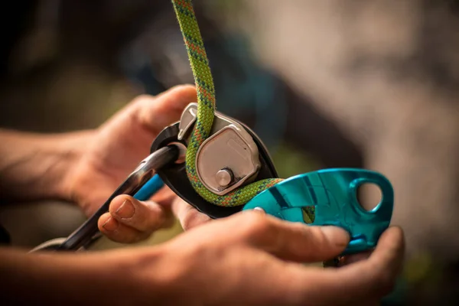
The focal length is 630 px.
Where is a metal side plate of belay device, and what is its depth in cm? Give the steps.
Location: (215, 160)
Edges: (151, 151), (275, 169)
Apparent size = sqrt((275 - 151)**2 + (169 - 151)**2) = 125 px
Real size ~ 7.0 cm
Distance = focal length * real size / apparent size = 630 * 7.0 / 125 = 35.3 cm
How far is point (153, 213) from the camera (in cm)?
41.9
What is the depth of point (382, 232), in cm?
31.3
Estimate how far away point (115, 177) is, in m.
0.514
